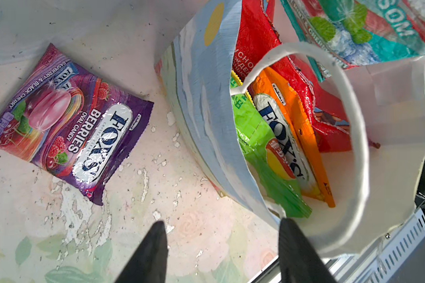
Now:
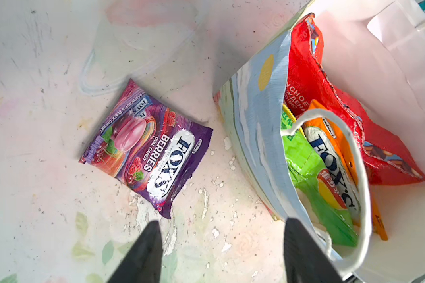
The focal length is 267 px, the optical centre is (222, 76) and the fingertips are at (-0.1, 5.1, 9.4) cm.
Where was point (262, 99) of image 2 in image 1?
[208, 55]
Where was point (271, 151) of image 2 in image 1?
[217, 115]
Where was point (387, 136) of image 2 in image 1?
[335, 102]
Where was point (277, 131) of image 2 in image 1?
[226, 90]
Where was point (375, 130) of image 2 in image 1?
[324, 96]
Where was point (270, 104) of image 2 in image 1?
[218, 59]
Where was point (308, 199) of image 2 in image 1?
[256, 171]
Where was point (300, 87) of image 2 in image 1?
[249, 52]
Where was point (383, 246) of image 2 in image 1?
[332, 214]
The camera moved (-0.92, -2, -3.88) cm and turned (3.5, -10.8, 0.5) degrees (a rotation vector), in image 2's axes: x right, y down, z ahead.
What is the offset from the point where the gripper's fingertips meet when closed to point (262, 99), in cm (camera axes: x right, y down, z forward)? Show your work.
Match in image 1: (208, 55)
Lens distortion: small, but non-square pixels can throw off triangulation
Estimated depth ≈ 21.6 cm
Right of the camera ≈ 3.2 cm
Down from the camera ≈ 1.7 cm
Offset = (right, down, depth) − fingertips = (3.2, 1.7, 21.6) − (-0.1, 5.1, 9.4) = (3.3, -3.4, 12.2) cm
Between the fingers? no
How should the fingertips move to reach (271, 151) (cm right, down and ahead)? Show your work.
Match in image 1: (217, 115)
Lens distortion: small, but non-square pixels can throw off triangulation
Estimated depth ≈ 20.2 cm
Right of the camera ≈ 3.7 cm
Down from the camera ≈ 5.2 cm
Offset = (right, down, depth) − fingertips = (3.7, 5.2, 20.2) − (-0.1, 5.1, 9.4) = (3.8, 0.1, 10.8) cm
Between the fingers? no
